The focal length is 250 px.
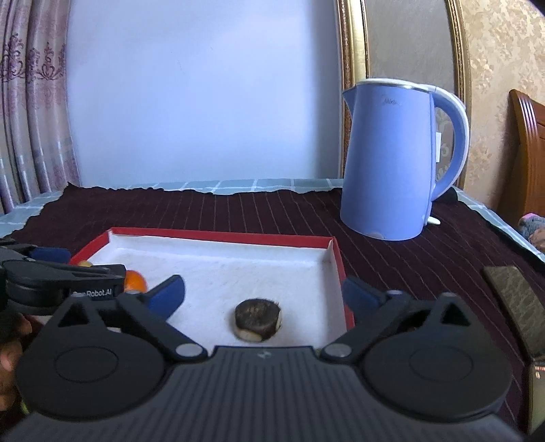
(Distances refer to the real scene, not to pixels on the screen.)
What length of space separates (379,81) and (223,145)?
640 mm

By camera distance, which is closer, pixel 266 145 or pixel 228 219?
pixel 228 219

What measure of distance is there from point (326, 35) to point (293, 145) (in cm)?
39.2

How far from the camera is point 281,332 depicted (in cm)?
20.9

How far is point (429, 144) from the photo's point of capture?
30.2 centimetres

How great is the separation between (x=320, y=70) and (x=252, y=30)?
261mm

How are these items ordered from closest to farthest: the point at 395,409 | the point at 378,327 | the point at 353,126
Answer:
1. the point at 395,409
2. the point at 378,327
3. the point at 353,126

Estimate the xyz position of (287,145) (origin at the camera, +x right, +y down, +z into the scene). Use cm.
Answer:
(7.5, -23.5, 80.7)

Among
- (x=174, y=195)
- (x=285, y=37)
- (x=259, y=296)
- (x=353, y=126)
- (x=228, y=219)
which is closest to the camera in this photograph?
(x=259, y=296)

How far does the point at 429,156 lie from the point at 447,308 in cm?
32.5

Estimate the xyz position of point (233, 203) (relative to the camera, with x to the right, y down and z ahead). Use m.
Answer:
(-0.060, -0.025, 0.486)

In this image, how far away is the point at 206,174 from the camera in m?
0.906

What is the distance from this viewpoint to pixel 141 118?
2.806 ft

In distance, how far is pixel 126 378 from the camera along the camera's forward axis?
0.042 m

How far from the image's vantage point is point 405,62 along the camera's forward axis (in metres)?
0.530

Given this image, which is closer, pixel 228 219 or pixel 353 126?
pixel 353 126

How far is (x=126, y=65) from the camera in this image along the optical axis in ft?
2.516

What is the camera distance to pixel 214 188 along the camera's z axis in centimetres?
59.2

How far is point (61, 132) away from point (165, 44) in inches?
27.99

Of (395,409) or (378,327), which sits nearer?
(395,409)

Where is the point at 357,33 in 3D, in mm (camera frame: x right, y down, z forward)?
(251, -494, 516)

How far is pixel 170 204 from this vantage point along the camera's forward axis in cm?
49.9

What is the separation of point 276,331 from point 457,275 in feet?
0.797
